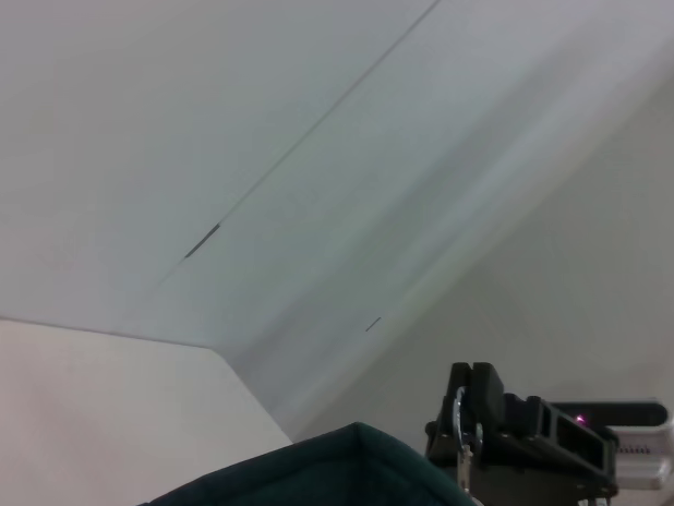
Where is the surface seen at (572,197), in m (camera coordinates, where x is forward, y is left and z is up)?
(1.676, -0.584, 0.137)

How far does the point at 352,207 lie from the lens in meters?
0.80

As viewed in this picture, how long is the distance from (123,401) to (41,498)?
173 mm

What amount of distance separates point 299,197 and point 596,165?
1.22 metres

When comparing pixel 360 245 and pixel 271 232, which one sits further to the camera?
pixel 360 245

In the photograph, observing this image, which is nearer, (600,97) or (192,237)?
(192,237)

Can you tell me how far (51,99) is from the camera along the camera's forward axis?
0.38 meters

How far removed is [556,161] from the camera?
4.670 ft

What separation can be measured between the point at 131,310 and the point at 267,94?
0.821 ft

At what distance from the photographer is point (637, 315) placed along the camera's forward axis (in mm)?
1618

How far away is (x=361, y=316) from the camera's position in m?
1.23

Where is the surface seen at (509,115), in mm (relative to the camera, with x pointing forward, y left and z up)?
(950, -244, 195)

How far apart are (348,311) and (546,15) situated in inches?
22.30

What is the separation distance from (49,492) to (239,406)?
0.39 m

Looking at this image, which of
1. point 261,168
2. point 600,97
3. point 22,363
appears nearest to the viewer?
point 22,363

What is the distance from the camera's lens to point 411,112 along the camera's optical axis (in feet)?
2.34

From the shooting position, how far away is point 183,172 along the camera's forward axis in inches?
20.10

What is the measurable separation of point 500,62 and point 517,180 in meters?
0.54

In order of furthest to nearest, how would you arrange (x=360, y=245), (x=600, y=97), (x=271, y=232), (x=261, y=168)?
1. (x=600, y=97)
2. (x=360, y=245)
3. (x=271, y=232)
4. (x=261, y=168)

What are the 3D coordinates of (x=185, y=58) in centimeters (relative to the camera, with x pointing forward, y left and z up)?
(42.2, 9.6, 12.3)

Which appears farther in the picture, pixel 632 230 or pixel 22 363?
pixel 632 230

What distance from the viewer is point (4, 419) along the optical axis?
1.361 feet

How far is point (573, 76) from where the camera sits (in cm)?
103.3
